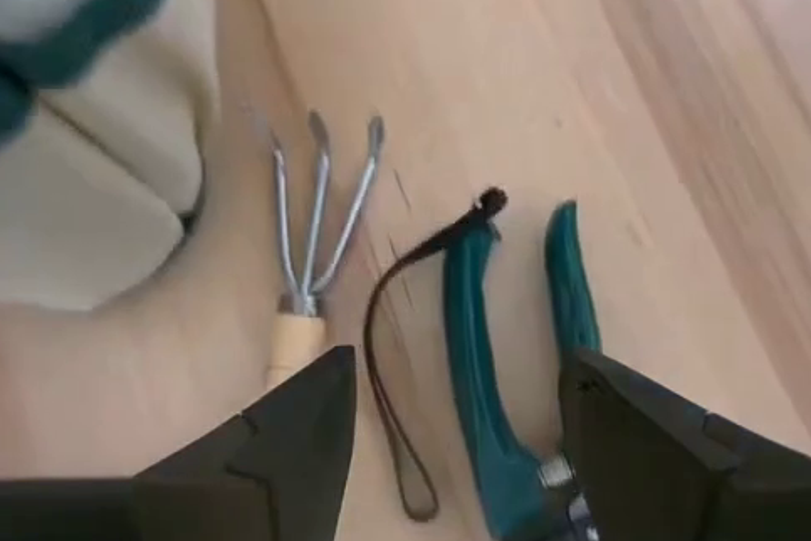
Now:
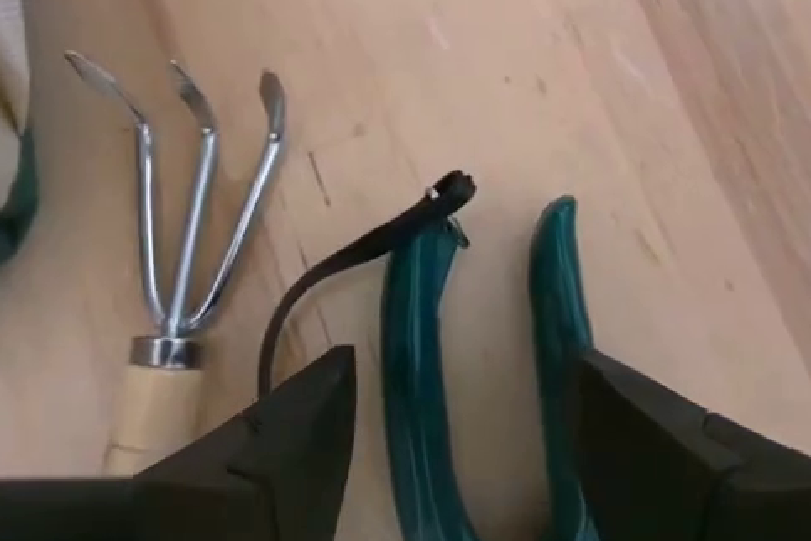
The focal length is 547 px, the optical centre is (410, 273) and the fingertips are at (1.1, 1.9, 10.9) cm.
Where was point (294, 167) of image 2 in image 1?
[384, 179]
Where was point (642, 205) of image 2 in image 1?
[630, 202]
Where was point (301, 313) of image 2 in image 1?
[391, 288]
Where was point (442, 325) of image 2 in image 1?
[486, 296]
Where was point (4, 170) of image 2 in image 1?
[194, 181]
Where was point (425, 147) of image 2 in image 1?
[475, 165]
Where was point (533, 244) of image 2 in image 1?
[546, 237]
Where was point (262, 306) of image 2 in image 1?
[364, 279]
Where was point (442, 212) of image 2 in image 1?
[482, 219]
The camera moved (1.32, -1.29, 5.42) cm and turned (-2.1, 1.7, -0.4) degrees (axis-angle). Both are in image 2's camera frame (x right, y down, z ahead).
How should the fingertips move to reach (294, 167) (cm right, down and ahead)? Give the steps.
Same point in image 1: (384, 179)
Lens distortion: small
With the camera's turn undone = (384, 179) rotated by (2.1, -1.7, 0.4) degrees = (368, 158)
Disparity in x = 368 - 294 = 74 px
Pixels from centre = 368 - 410 = -42 px
Depth = (focal length × move right - pixels from centre × move ahead) / disparity = (547 × 1.32 - (-42) × 5.42) / 74 = (722.04 - (-227.64)) / 74 = 949.68 / 74 = 12.8 cm
Right of the camera = (x - centre x) × depth / focal length = (294 - 410) × 12.8 / 547 = -2.7 cm
Down from the camera = (y - centre y) × depth / focal length = (167 - 273) × 12.8 / 547 = -2.5 cm
Offset = (right, down, depth) - fingertips = (-2.7, -2.5, 12.8) - (1.1, 1.9, 10.9) = (-3.8, -4.4, 1.9) cm
If I closed now, would that point be between the fingertips? no
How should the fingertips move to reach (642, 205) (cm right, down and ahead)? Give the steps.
Same point in image 1: (630, 202)
Lens distortion: small
With the camera's turn undone = (630, 202) rotated by (2.1, -1.7, 0.4) degrees = (613, 184)
Disparity in x = 613 - 642 = -29 px
Pixels from centre = 613 - 410 = 203 px
Depth = (focal length × move right - pixels from centre × move ahead) / disparity = (547 × 1.32 - 203 × 5.42) / (-29) = (722.04 - 1100.26) / (-29) = -378.22 / (-29) = 13.0 cm
Right of the camera = (x - centre x) × depth / focal length = (642 - 410) × 13.0 / 547 = 5.5 cm
Down from the camera = (y - centre y) × depth / focal length = (205 - 273) × 13.0 / 547 = -1.6 cm
Offset = (right, down, depth) - fingertips = (5.5, -1.6, 13.0) - (1.1, 1.9, 10.9) = (4.4, -3.5, 2.1) cm
If I closed now, would that point be between the fingertips? no
